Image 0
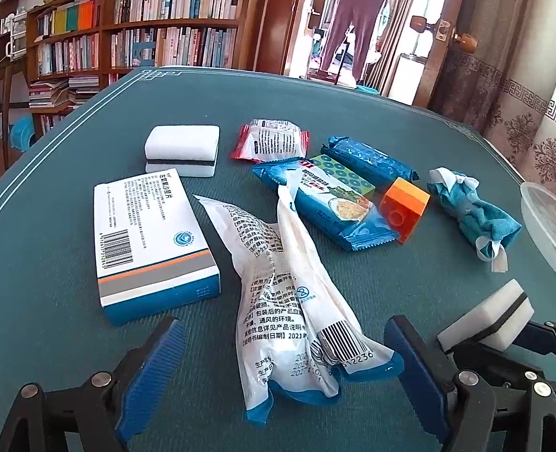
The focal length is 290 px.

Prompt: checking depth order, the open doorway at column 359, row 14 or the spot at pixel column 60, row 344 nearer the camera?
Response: The spot at pixel column 60, row 344

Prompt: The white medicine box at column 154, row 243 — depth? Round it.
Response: About 15 centimetres

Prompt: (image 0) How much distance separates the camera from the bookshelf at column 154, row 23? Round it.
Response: About 103 centimetres

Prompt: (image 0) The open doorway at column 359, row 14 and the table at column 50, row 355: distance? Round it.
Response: About 279 centimetres

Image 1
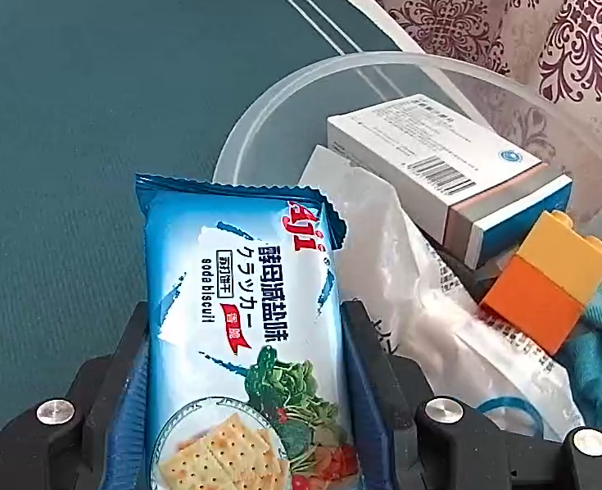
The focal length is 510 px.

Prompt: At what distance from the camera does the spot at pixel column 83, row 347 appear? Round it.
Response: About 17 centimetres

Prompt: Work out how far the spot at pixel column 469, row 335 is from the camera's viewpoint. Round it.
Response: About 15 centimetres

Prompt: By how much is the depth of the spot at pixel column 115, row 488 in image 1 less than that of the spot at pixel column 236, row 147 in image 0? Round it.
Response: 20 centimetres

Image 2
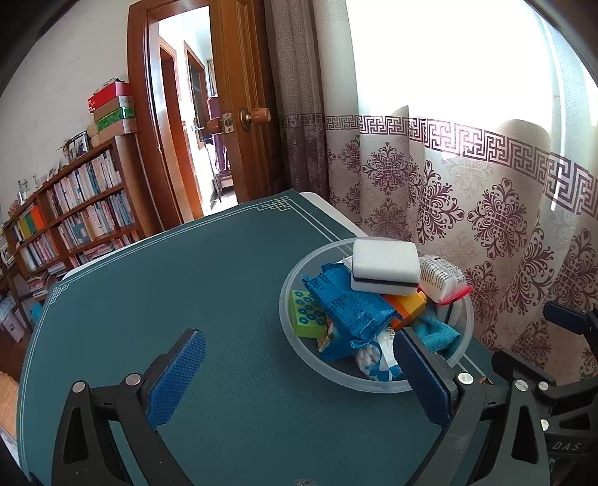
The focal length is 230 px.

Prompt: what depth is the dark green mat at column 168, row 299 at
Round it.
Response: About 31 centimetres

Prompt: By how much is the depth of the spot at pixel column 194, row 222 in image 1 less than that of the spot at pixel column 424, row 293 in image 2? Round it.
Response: 8 centimetres

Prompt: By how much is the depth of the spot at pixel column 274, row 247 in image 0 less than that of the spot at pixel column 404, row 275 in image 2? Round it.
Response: 4 centimetres

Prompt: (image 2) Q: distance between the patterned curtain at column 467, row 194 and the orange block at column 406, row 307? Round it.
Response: About 23 centimetres

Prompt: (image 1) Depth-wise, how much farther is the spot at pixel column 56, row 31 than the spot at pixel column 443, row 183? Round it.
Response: About 8 centimetres

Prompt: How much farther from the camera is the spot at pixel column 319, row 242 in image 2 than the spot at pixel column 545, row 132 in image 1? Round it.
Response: 13 centimetres

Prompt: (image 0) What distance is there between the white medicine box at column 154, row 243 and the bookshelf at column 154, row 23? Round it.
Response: About 143 centimetres

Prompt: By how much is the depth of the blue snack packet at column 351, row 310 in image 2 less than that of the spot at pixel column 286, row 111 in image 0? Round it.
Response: 19 centimetres

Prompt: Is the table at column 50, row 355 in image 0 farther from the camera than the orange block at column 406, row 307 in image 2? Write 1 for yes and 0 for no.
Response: 0

